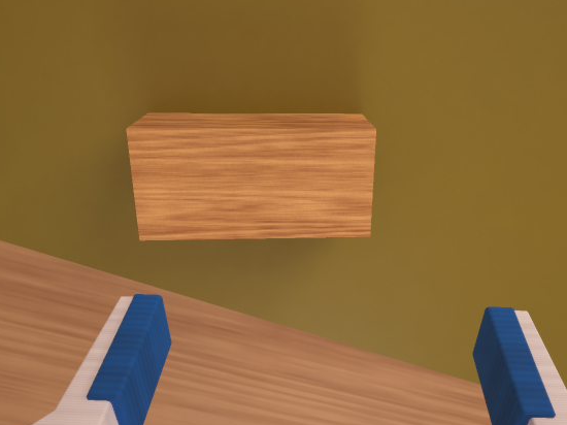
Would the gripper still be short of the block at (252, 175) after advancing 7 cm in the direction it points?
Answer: no
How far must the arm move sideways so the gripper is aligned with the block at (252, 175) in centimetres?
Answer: left: 2.6
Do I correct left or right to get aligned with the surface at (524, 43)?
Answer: right
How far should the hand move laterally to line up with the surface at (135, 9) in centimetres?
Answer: left: 7.1
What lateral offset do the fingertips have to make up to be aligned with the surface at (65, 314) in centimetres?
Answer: left: 11.7
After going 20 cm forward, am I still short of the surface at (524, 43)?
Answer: no
